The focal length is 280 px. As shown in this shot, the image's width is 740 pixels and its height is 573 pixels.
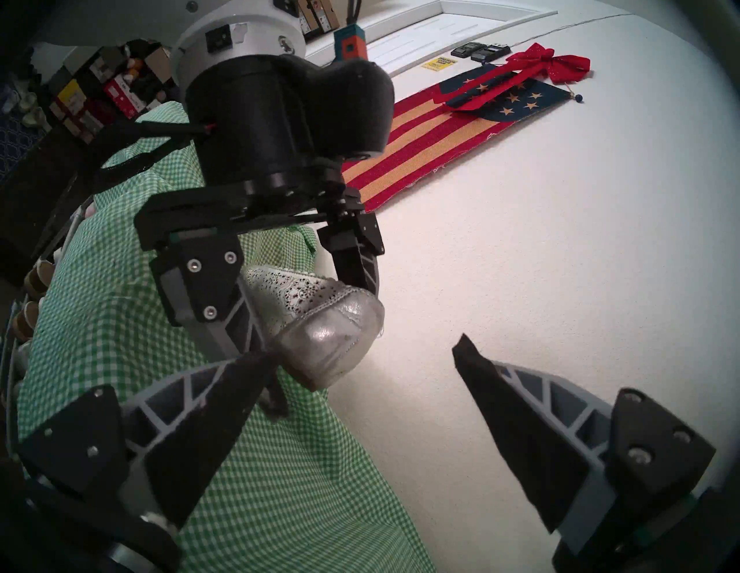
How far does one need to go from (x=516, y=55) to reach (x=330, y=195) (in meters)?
1.037

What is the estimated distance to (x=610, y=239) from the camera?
0.408 metres

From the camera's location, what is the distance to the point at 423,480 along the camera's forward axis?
329 mm

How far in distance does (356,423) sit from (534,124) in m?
0.737

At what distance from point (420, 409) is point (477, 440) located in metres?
0.082

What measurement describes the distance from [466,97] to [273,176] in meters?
0.798

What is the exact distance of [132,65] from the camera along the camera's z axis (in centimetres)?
125.6

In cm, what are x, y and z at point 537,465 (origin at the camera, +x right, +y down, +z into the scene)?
(4.4, 4.7, 6.2)

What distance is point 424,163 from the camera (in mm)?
634

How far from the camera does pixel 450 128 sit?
0.673 metres

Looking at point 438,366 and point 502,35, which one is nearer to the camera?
point 438,366

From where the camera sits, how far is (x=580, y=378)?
32.9 cm

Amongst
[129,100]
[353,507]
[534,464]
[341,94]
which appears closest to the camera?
[534,464]

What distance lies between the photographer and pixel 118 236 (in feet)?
0.626

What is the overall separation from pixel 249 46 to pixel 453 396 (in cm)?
41.3

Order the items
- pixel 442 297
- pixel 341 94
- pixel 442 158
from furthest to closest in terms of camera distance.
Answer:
pixel 442 158 → pixel 442 297 → pixel 341 94

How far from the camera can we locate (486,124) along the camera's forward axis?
64.5 cm

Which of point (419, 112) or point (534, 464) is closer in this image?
point (534, 464)

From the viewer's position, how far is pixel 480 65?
0.837 meters

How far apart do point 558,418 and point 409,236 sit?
493mm

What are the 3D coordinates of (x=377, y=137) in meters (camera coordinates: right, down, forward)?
(0.005, -0.065, 0.125)

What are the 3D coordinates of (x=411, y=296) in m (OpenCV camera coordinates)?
(0.077, 0.027, 0.476)
